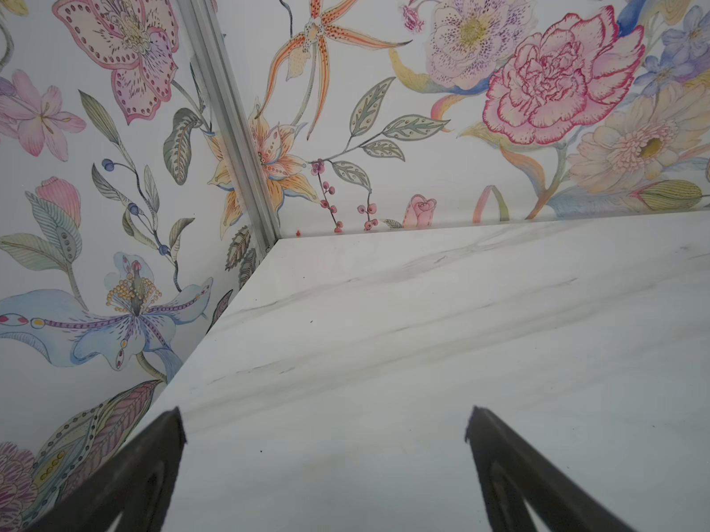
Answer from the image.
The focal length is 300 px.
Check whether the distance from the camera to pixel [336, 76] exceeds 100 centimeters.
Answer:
No.
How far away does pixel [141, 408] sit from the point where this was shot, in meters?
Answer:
About 0.320 meters.
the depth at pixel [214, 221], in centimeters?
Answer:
About 43.7 centimeters.
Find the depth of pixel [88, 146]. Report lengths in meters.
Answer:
About 0.269 meters.
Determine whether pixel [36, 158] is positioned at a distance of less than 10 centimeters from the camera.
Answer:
No.
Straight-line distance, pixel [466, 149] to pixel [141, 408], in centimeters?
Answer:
About 51.8 centimeters.
